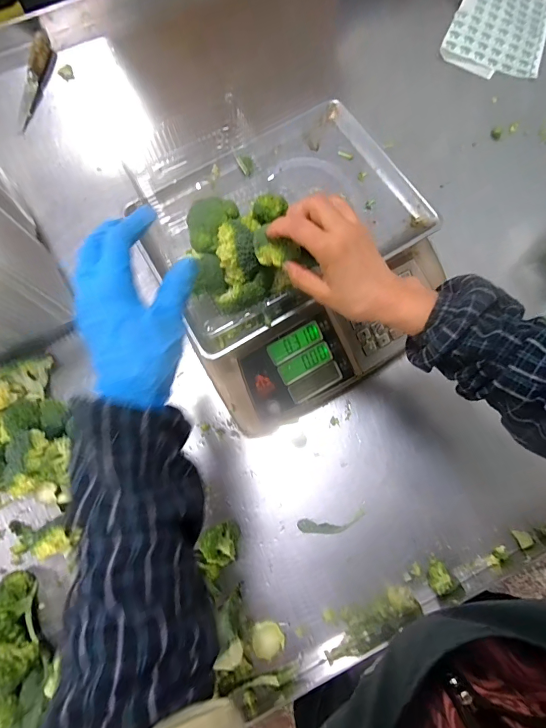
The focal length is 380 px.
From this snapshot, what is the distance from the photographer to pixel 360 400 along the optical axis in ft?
1.747

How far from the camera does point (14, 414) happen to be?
19.17 inches

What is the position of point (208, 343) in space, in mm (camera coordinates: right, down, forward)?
(-75, -24, 447)

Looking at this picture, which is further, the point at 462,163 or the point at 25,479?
the point at 462,163

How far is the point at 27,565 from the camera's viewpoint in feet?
1.594

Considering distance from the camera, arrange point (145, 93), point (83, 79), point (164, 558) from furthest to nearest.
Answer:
point (145, 93), point (83, 79), point (164, 558)

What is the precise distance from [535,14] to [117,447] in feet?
3.329

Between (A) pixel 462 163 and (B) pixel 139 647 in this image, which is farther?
(A) pixel 462 163

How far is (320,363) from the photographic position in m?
0.507

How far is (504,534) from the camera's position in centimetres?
47.1

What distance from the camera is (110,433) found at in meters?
0.237

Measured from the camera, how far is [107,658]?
0.718 ft

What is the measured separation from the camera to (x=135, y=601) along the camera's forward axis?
0.764 feet

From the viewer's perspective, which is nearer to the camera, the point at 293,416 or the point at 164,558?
the point at 164,558

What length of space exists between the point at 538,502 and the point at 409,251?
0.357 metres

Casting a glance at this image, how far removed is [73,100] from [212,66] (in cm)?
29.3

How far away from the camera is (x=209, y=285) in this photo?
0.402m

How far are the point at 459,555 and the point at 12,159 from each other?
3.002ft

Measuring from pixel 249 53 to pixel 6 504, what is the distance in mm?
909

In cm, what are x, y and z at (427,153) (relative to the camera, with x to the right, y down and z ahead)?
(26.4, -36.0, 65.9)

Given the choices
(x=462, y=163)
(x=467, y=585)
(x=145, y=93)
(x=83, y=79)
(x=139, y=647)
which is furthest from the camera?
(x=145, y=93)

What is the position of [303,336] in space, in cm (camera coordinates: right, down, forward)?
(3.9, -3.5, 49.5)

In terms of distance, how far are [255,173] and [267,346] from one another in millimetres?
228
